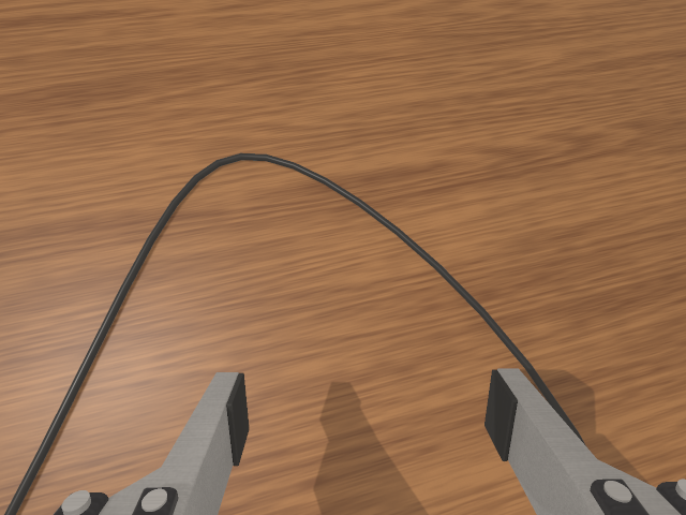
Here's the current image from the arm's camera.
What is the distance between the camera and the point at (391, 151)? 24.4 cm
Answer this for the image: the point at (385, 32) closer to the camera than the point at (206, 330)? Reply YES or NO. NO
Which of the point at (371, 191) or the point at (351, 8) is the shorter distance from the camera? the point at (371, 191)
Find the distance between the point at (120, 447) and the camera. 17.8 cm
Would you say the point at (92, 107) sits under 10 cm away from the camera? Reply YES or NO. NO
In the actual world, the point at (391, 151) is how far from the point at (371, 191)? 3.2 cm
